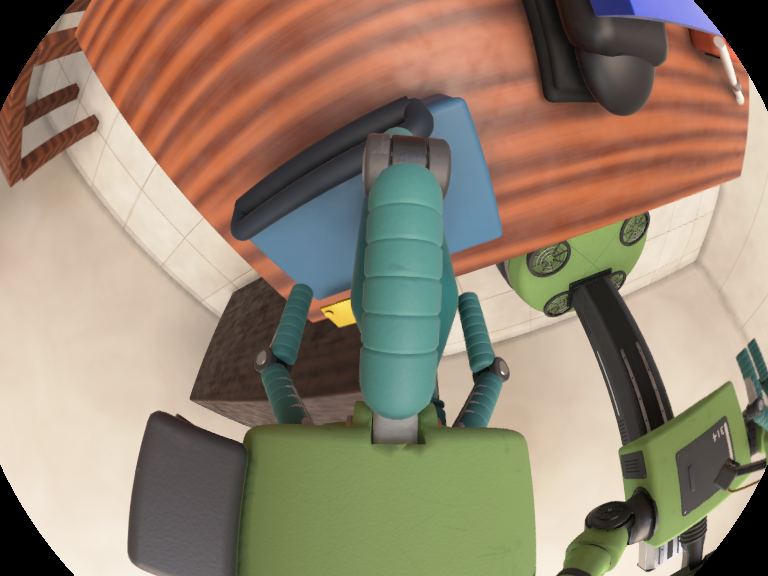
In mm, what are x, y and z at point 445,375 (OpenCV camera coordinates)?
(349, 497, 1361)

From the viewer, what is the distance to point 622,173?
20.3cm

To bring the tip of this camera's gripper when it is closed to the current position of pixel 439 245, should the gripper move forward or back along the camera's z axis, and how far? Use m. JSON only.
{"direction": "back", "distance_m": 0.087}

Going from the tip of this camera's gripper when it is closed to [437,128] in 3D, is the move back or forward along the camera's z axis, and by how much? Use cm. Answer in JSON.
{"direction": "forward", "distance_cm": 1.8}

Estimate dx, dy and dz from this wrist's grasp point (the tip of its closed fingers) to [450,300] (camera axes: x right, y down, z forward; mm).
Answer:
(30, 23, -10)

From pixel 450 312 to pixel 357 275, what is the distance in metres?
0.050

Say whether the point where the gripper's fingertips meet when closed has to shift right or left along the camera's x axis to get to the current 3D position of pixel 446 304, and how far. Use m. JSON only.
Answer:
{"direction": "right", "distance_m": 0.027}

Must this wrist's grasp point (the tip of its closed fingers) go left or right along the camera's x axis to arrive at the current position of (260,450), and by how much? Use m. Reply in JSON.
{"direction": "left", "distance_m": 0.026}

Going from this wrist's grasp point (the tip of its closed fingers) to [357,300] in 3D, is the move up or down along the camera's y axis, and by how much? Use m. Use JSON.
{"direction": "down", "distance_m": 0.023}

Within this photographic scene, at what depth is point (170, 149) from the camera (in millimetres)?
200

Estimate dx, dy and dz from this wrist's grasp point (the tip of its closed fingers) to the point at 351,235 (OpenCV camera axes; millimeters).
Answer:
(-31, -30, 93)

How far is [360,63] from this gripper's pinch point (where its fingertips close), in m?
0.185

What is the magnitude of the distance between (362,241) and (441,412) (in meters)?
0.100

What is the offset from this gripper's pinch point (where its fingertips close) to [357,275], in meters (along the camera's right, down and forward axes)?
(-0.016, 0.010, 0.000)

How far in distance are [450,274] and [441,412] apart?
67 mm

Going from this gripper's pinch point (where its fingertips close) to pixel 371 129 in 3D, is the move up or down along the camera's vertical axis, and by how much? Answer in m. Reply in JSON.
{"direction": "up", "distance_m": 0.078}

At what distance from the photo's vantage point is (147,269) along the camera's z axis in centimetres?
87.0

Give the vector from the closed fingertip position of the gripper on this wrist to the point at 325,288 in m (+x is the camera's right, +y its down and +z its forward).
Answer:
(-0.068, 0.017, 0.151)

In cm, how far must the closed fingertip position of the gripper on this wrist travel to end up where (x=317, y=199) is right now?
10.0

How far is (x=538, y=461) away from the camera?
2.696ft
